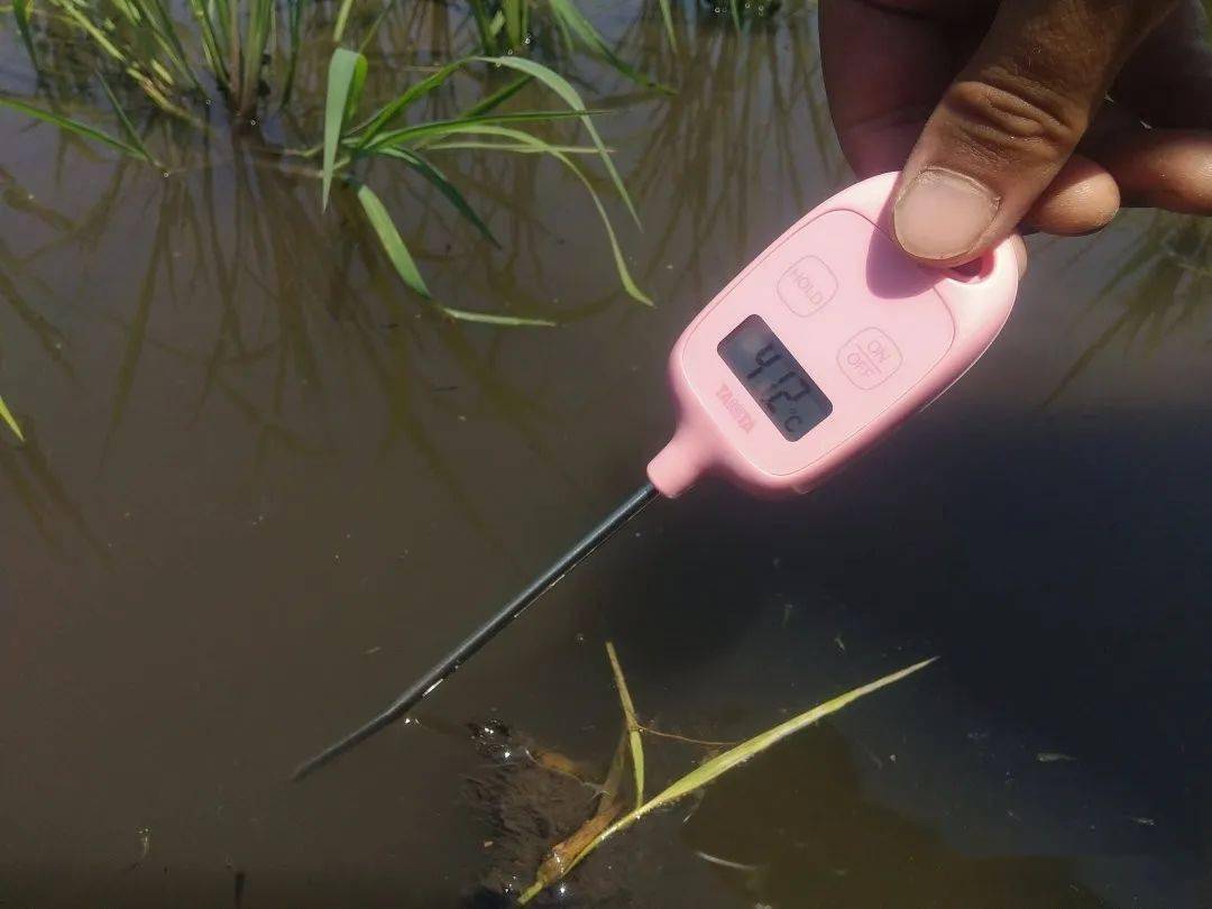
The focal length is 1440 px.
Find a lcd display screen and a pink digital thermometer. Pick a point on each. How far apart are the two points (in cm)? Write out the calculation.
Lcd display screen: pixel (774, 378), depth ≈ 24.7 cm
Pink digital thermometer: pixel (793, 377), depth ≈ 24.6 cm
Offset in the image plane ≈ 0.3 cm
Depth offset = 24.7 - 24.6 = 0.1 cm
Total distance = sqrt(offset in the image plane^2 + depth offset^2) = sqrt(0.3^2 + 0.1^2) = 0.3 cm
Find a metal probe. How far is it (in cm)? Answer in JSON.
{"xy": [484, 632], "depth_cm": 26.1}
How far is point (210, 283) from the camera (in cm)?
35.2
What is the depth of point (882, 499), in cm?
31.3
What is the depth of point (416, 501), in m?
0.31
